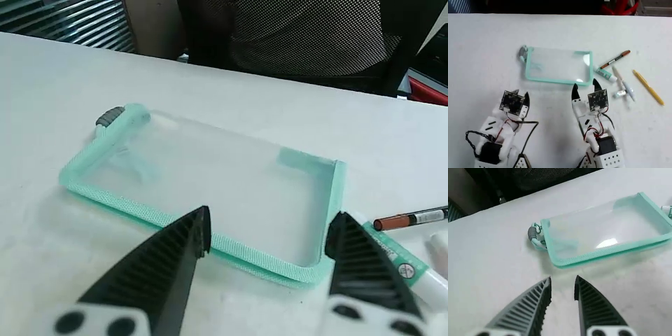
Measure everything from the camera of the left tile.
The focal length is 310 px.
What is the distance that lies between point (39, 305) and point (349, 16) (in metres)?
0.513

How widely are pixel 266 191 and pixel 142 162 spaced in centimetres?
11.7

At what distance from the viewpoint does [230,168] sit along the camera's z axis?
293mm

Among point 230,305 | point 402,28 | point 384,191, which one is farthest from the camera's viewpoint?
point 402,28

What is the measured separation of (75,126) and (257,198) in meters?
0.196

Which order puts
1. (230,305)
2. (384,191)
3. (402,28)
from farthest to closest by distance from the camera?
1. (402,28)
2. (384,191)
3. (230,305)

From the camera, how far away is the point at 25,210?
0.246 metres

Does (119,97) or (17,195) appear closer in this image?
(17,195)

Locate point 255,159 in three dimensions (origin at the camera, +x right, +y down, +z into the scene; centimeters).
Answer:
(2.5, -0.9, 30.4)

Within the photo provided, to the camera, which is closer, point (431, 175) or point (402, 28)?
point (431, 175)

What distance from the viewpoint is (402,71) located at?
21.17 inches

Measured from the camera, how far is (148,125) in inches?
12.98

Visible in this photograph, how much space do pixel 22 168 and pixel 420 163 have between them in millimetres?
369

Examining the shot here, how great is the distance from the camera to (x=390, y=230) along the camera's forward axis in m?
0.258

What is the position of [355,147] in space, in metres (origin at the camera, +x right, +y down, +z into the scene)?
(0.129, -0.021, 0.325)

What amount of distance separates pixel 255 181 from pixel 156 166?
92 mm

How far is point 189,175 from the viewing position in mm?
284

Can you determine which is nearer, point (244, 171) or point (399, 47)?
point (244, 171)

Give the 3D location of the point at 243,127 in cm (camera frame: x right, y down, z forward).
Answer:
(1.5, -4.4, 33.5)

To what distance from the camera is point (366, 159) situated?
1.028 ft

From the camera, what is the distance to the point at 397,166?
1.015 feet

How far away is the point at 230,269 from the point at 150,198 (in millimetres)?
90

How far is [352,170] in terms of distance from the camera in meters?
0.302
